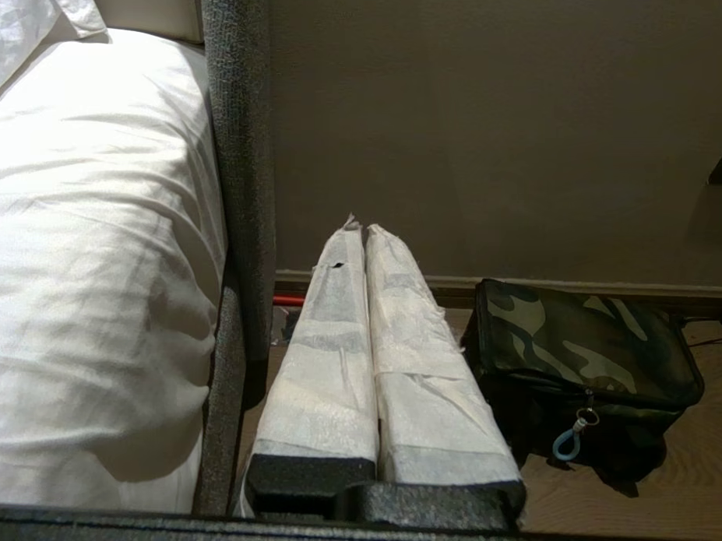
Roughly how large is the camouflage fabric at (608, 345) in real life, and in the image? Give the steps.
Real size ≈ 31.4 cm
Edge pixels: (484, 324), (693, 360)
Apparent size = √((693 - 484)² + (360 - 324)²) = 212 px
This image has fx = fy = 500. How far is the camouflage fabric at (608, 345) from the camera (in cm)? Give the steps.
Distance = focal length × real size / apparent size = 500 × 31.4 / 212 = 74.1 cm
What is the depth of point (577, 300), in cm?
82.6
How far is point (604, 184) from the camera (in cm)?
86.3
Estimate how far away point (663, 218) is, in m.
0.907
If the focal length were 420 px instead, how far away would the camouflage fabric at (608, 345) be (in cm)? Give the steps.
Distance = focal length × real size / apparent size = 420 × 31.4 / 212 = 62.2 cm
